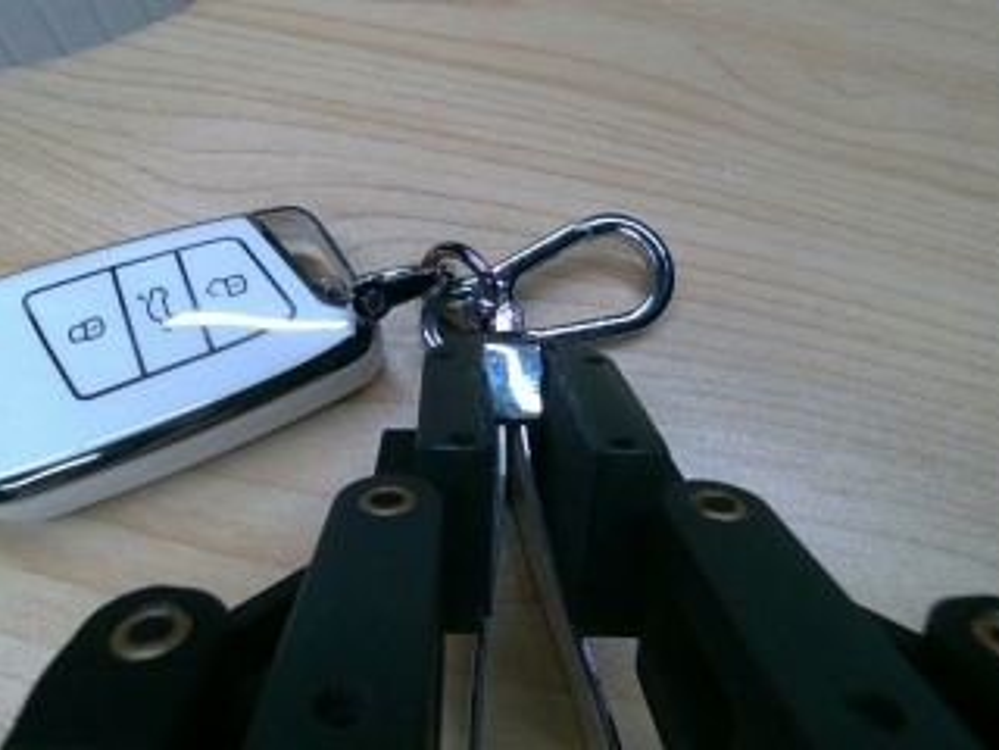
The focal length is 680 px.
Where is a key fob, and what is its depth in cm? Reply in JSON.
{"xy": [135, 354], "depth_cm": 10.0}
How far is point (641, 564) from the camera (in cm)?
7.6
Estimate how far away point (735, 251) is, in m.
0.130
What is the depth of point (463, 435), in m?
0.077
